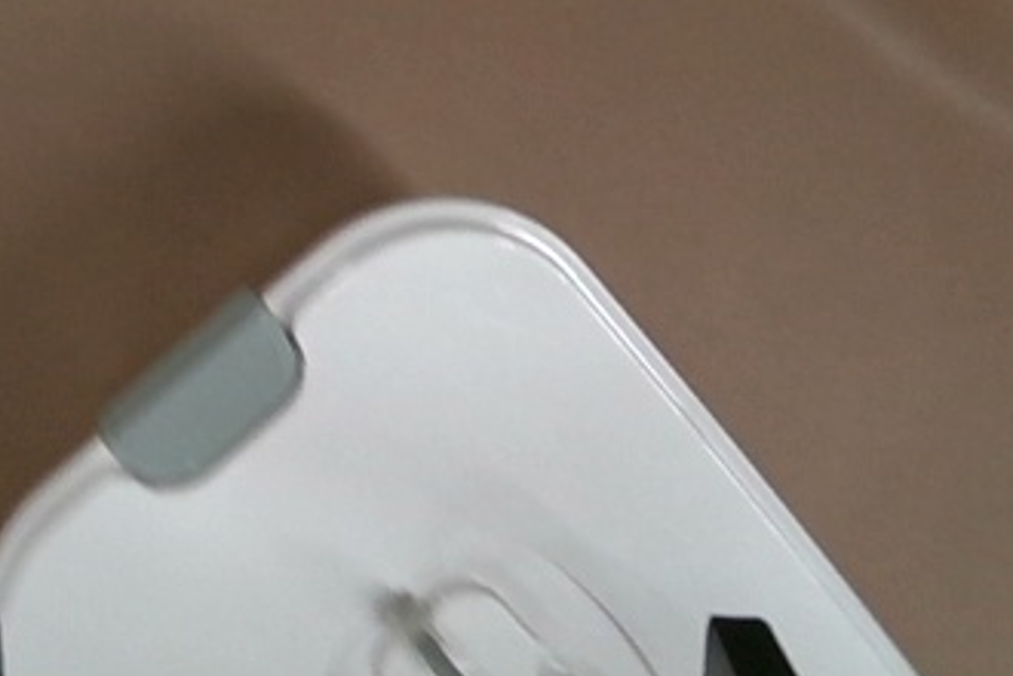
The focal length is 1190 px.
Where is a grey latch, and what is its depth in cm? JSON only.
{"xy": [176, 425], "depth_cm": 36.7}
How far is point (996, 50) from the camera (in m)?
0.581
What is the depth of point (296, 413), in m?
0.376
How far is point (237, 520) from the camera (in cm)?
37.8
